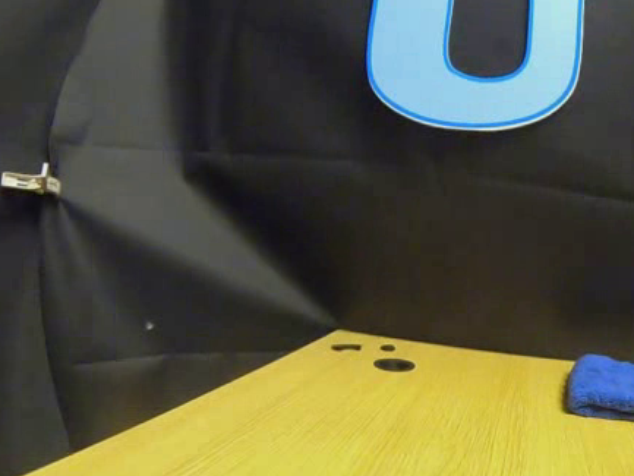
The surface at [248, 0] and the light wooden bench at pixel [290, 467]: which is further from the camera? surface at [248, 0]
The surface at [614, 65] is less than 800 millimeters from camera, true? yes
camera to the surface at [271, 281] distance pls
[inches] 30.9
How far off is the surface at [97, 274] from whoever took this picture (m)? 0.656
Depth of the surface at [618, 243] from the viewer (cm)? 56.3
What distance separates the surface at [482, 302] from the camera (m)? 0.675
